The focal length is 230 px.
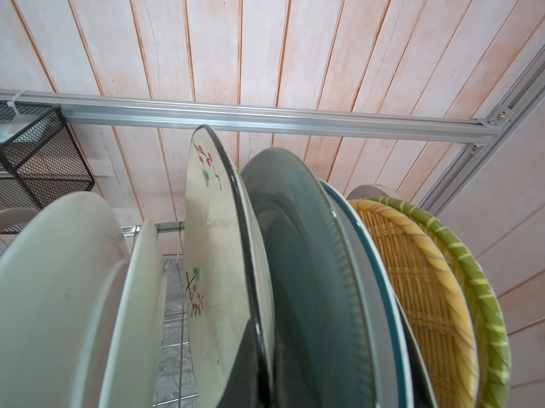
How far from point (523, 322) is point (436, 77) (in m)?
0.454

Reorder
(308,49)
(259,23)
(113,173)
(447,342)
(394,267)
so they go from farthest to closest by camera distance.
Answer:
(113,173) > (308,49) > (259,23) > (394,267) > (447,342)

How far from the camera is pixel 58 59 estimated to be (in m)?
0.339

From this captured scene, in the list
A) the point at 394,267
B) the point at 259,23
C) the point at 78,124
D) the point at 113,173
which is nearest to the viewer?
the point at 394,267

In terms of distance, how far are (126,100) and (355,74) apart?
0.387 meters

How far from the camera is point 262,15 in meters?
0.325

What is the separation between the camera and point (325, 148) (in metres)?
0.468

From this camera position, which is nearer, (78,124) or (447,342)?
(447,342)

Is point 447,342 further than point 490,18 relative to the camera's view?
No

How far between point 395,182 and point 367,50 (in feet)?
0.934

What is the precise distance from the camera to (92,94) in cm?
37.3

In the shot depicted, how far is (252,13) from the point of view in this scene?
323 millimetres

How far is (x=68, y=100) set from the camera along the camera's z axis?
1.179ft

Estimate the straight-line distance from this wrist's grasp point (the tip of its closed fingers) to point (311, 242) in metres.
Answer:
0.039

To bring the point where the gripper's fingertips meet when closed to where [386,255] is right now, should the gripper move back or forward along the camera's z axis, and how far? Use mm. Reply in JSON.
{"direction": "forward", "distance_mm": 75}

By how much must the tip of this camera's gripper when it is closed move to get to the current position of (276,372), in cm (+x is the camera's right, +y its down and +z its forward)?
(0.3, -0.5, -3.1)

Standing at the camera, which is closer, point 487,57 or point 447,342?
point 447,342

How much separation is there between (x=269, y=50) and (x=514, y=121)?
464 millimetres

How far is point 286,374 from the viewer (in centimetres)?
6.5

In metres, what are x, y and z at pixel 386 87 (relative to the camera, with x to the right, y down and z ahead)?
(0.198, -0.190, 0.400)

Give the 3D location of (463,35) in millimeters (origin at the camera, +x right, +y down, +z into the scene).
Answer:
(293, -243, 354)

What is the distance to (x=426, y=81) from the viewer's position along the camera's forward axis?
39.6 centimetres

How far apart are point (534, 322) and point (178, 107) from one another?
72.9 cm

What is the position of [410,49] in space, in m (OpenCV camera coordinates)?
(0.218, -0.229, 0.363)

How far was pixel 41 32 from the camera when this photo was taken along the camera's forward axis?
0.316m

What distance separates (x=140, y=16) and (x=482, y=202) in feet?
2.366

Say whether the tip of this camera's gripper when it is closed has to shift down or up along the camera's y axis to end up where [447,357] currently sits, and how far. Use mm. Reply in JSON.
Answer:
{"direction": "down", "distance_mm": 29}
